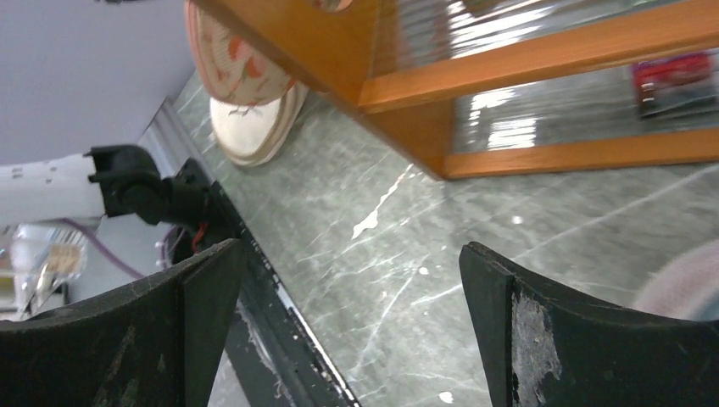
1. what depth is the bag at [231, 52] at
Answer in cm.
roughly 34.1 cm
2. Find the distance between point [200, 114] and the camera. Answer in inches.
roughly 24.7 in
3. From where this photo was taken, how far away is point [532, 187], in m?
roughly 0.308 m
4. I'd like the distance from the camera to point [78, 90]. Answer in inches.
roughly 24.2 in
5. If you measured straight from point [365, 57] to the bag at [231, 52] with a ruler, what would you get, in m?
roughly 0.182 m
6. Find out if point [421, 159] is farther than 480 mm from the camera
no
